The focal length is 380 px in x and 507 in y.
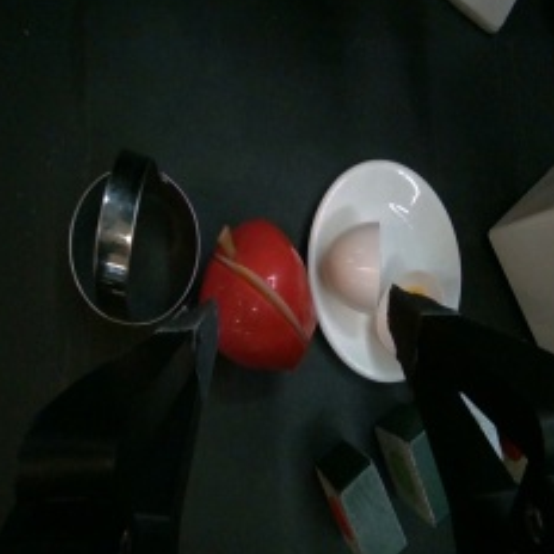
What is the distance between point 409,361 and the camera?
129mm

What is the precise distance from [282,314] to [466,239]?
0.150 m

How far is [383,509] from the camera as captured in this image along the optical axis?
184mm

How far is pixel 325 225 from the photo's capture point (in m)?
0.223

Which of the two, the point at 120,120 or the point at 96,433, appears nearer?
the point at 96,433

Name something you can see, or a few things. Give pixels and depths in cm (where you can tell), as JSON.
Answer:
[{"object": "metal cup", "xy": [127, 237]}, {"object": "apple", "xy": [266, 299], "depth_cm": 17.5}, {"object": "white dish", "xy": [383, 261]}]

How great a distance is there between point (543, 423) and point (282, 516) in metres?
0.162

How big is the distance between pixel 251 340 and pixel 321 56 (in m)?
0.155

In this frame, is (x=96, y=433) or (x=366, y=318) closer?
(x=96, y=433)

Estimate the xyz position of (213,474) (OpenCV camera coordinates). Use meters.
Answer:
(-0.034, 0.079, 0.201)

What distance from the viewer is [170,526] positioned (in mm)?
101

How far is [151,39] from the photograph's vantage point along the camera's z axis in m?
0.224

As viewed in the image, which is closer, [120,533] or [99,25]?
[120,533]

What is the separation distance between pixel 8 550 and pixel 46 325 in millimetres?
144

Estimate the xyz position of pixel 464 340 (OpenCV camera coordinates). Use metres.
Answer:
(0.050, 0.013, 0.098)

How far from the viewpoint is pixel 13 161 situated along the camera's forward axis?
7.83 inches

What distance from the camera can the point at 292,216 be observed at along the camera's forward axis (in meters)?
0.227

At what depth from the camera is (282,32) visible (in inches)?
9.56
